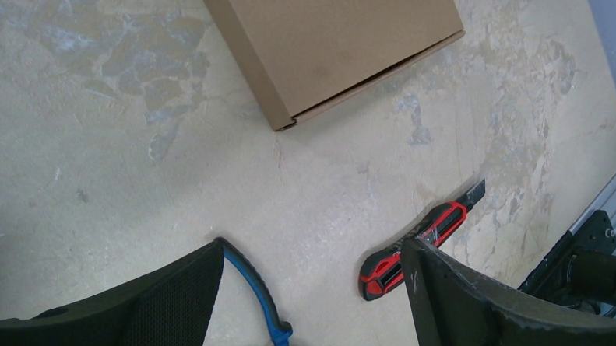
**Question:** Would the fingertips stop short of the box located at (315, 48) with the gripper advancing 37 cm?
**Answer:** No

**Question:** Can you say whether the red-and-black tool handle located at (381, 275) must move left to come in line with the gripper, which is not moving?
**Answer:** Yes

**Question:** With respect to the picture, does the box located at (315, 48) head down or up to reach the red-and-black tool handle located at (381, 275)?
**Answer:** Down

